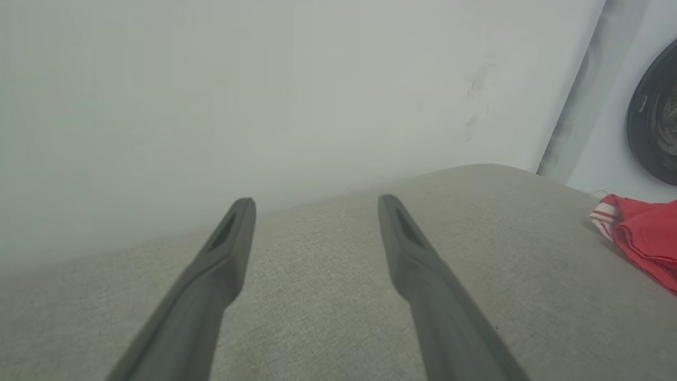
Depth of the pale wall at x=245, y=79 from the viewer, in mm? Format: JSON
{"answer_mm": 409}
Depth of the surface at x=7, y=47 from the viewer, in mm? Format: JSON
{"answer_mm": 270}
Depth of the surface at x=311, y=337 from the viewer, in mm? Format: JSON
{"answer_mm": 194}
